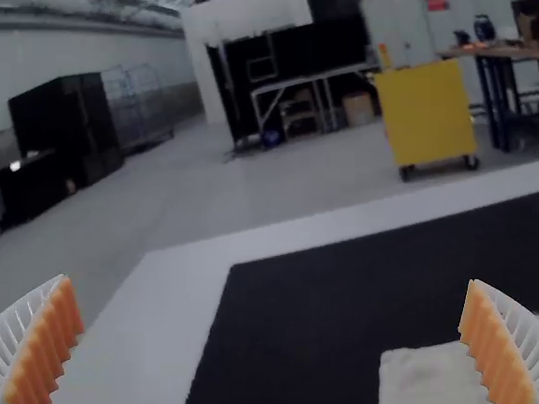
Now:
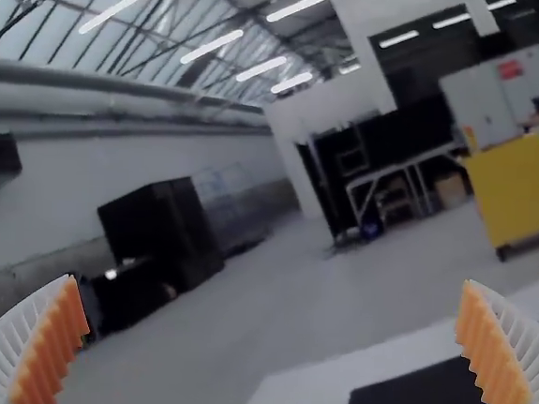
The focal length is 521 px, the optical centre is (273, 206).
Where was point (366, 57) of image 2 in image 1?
out of view
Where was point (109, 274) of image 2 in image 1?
[13, 165]
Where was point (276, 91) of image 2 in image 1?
out of view
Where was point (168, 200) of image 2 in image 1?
[76, 95]
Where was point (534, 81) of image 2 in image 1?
[461, 16]
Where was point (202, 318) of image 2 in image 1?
[98, 213]
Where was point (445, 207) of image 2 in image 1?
[350, 124]
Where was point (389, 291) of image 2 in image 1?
[285, 197]
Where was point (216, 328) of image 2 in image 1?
[110, 223]
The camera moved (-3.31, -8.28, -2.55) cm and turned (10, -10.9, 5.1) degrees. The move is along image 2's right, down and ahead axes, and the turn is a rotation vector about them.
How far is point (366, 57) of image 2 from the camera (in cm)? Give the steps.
Match in image 1: out of view, so can't triangulate
Estimated depth ≈ 857.2 cm
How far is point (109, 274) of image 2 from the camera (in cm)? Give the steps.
Match in image 1: (13, 165)
Lens distortion: too large to triangulate
Estimated depth ≈ 715.2 cm
